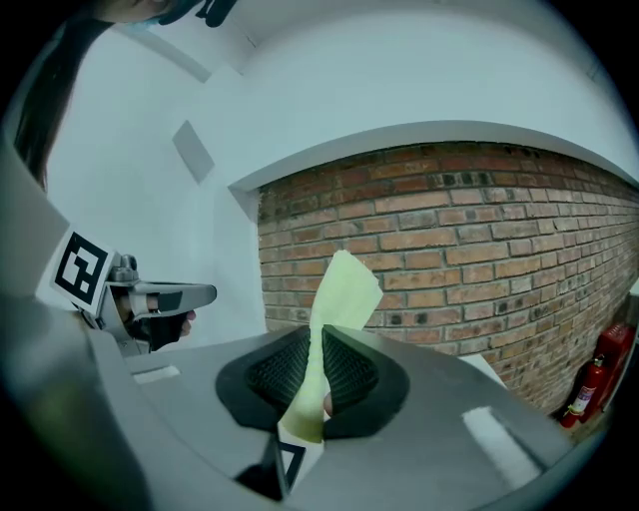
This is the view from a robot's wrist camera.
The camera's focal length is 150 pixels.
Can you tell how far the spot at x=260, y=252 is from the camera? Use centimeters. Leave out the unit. 61.2
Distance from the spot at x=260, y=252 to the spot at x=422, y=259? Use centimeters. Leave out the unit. 59.5
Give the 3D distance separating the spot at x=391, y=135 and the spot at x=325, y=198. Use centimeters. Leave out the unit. 28.1
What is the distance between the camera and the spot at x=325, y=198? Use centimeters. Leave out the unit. 50.2
